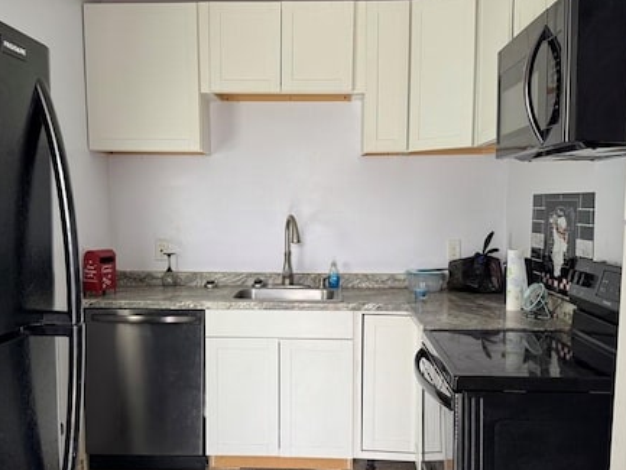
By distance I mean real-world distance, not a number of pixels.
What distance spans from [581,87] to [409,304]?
59.1 inches

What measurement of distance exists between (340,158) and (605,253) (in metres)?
1.60

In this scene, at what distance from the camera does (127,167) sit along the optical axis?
11.3ft

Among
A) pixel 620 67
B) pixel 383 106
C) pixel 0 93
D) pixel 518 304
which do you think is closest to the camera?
pixel 0 93

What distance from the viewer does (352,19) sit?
3.11m

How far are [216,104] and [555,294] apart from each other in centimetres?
196

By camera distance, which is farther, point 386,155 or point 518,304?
point 386,155

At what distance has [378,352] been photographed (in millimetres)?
2929

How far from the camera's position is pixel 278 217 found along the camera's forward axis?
11.4 ft

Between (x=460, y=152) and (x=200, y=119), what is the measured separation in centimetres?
131

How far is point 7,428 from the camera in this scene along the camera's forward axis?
3.36 feet

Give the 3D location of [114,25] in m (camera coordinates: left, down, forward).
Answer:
(0.96, -1.01, 3.13)

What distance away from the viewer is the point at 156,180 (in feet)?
11.4

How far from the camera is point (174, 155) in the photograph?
3453 mm

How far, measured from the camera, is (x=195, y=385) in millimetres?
2934

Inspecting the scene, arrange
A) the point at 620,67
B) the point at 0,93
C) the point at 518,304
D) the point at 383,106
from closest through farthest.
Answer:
1. the point at 0,93
2. the point at 620,67
3. the point at 518,304
4. the point at 383,106

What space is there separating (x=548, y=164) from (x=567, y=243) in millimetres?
422

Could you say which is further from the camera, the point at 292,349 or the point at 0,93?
the point at 292,349

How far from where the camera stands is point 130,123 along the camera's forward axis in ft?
10.3

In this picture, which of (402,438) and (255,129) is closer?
(402,438)

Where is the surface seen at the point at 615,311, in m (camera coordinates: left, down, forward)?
(-0.86, 0.22, 1.83)

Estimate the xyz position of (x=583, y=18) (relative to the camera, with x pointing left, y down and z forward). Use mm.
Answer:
(-654, -523, 1588)

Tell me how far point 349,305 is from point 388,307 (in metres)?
0.18
